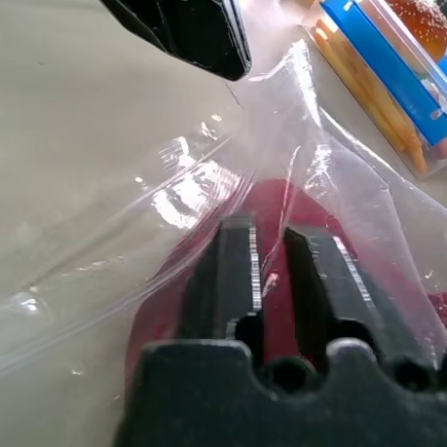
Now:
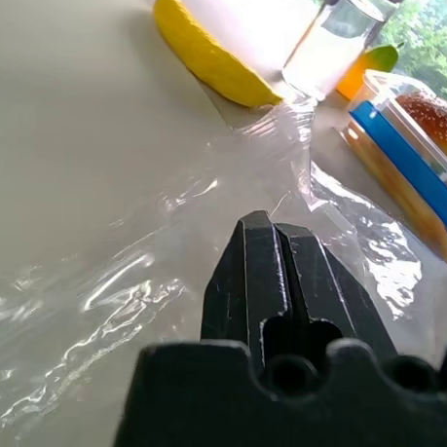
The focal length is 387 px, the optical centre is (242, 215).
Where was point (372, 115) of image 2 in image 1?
[347, 7]
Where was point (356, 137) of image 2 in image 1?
[326, 38]
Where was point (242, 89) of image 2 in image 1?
out of view
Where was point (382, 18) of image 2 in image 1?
out of view
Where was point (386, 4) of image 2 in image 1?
out of view
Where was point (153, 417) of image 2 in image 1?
on the gripper
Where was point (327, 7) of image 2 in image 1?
out of view
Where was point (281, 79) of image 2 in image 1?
out of view
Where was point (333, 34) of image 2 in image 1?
out of view
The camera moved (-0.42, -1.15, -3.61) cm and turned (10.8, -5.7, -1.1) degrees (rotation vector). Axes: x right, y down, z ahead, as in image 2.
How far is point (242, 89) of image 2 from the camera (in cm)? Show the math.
In image 1: out of view, so can't triangulate
Depth: about 31.2 cm
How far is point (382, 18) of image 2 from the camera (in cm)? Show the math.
In image 1: out of view, so can't triangulate
Depth: about 32.7 cm
